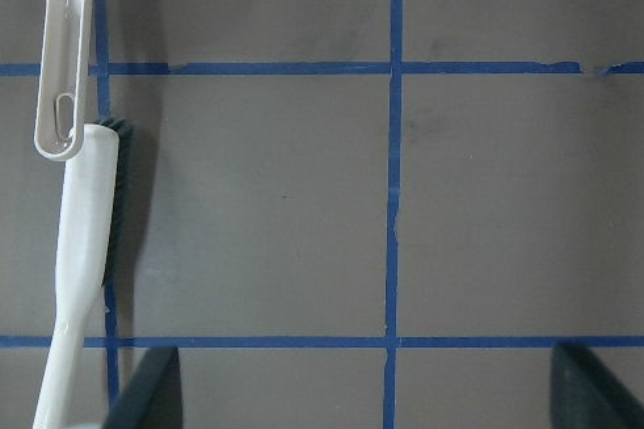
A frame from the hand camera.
Down or up in the picture: which way must the brush handle seen at <92, 171> go to end up at the dustpan handle seen at <62, 84>?
Answer:
up
Is the robot's gripper left of the brush handle seen at <92, 171> in this frame? Reply YES or NO.
Answer:
NO
Should the gripper move to the right or to the left in order to line up with the dustpan handle seen at <62, 84>?
Answer:
left
Would advancing the gripper 60 cm along its pointing direction carry the fingertips beyond the point level with the dustpan handle seen at <62, 84>? Reply YES or NO.
Answer:
YES
